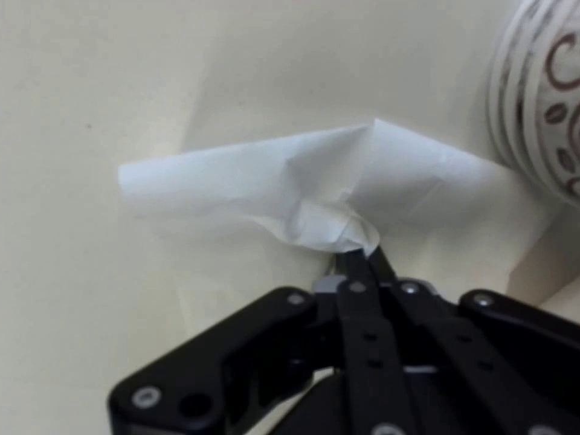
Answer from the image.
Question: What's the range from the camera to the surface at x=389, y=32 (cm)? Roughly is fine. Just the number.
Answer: 14

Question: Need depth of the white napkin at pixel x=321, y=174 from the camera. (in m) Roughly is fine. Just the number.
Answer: 0.16

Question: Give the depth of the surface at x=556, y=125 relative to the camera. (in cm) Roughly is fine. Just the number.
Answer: 13

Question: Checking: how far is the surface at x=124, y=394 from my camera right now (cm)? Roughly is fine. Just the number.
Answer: 8

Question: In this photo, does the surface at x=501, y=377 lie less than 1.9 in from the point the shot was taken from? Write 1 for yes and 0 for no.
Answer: 0

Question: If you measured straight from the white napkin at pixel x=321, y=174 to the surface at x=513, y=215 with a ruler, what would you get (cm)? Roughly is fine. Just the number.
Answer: 7

